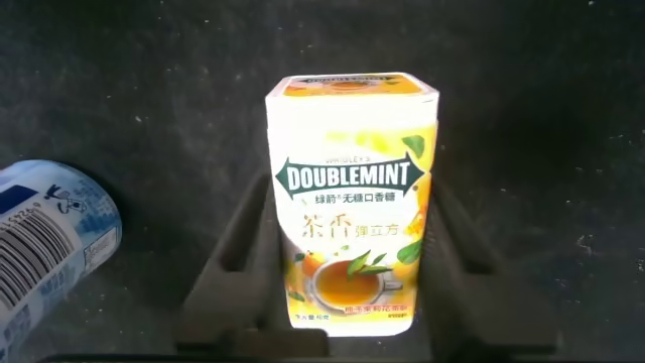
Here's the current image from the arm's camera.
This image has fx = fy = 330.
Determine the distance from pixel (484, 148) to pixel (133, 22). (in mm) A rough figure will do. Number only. 123
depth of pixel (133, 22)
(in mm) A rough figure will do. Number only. 101
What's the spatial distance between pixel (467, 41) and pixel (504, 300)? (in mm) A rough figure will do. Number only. 74
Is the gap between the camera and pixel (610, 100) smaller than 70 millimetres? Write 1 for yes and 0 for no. 0
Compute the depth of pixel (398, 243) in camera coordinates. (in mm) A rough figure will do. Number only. 103
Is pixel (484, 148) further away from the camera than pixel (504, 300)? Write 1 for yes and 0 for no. 1
